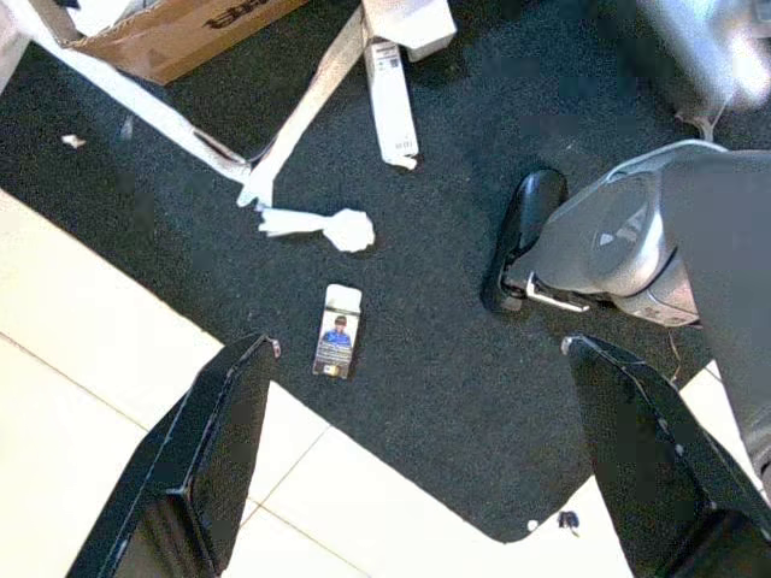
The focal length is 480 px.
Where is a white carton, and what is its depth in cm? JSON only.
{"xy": [392, 83], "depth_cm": 55.9}
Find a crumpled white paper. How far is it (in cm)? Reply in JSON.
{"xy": [348, 226], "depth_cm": 59.6}
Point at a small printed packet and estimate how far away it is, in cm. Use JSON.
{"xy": [339, 331], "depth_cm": 63.3}
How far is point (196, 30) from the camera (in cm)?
46.6
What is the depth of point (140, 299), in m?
0.644
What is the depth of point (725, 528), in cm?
6.5
